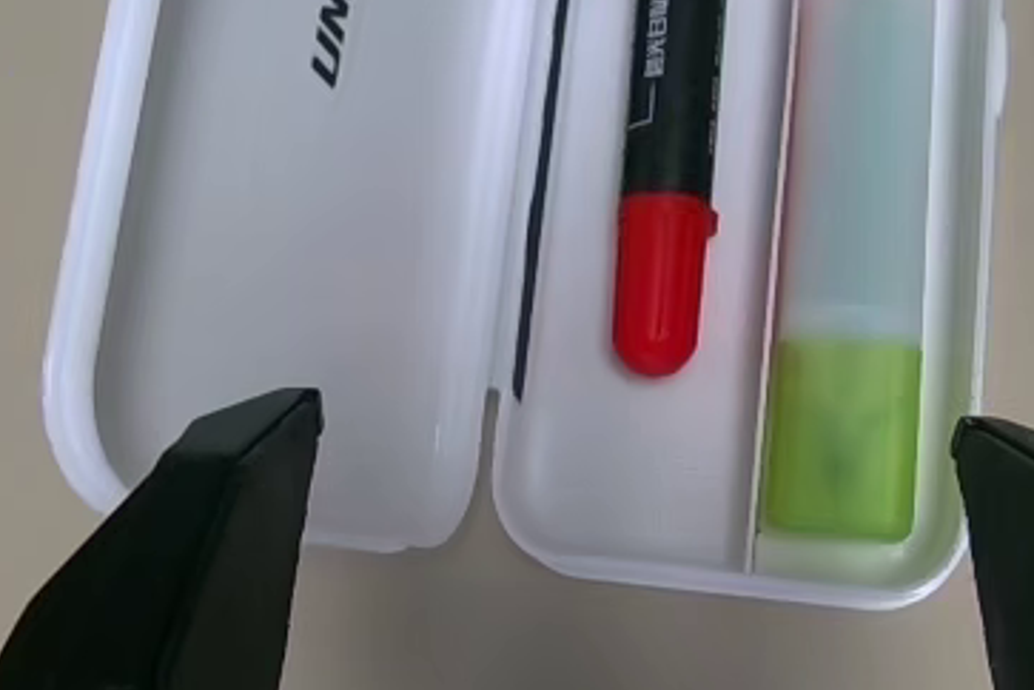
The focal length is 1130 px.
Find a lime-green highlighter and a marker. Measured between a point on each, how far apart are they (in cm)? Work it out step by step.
Lime-green highlighter: at (841, 426), depth ≈ 19.9 cm
Marker: at (665, 198), depth ≈ 21.1 cm
Gap in the image plane ≈ 5.2 cm
Depth gap = 21.1 − 19.9 = 1.2 cm
Distance = √(gap in the image plane² + depth gap²) = √(5.2² + 1.2²) = 5.3 cm
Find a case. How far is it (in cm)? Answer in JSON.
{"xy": [348, 189], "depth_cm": 18.9}
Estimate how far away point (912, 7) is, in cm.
21.9
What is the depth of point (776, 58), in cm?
22.4
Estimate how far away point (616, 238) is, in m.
0.22
